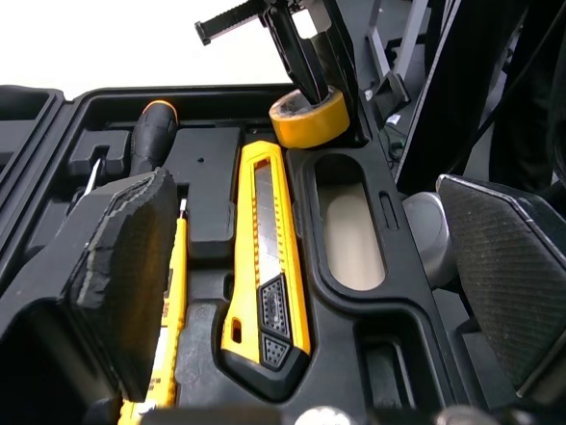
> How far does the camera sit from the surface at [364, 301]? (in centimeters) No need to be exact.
Looks like 16 centimeters.
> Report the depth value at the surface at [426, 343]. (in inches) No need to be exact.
Around 6 inches.
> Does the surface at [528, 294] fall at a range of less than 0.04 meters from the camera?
No.
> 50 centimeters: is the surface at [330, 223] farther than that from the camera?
No.
